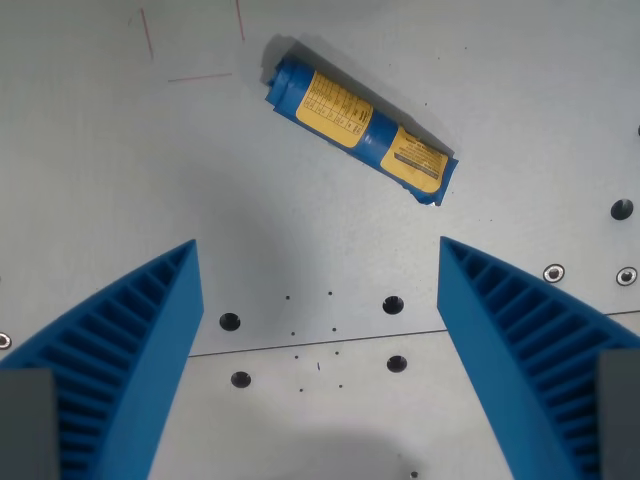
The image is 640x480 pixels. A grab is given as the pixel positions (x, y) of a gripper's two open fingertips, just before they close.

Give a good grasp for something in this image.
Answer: [[341, 164], [387, 93]]

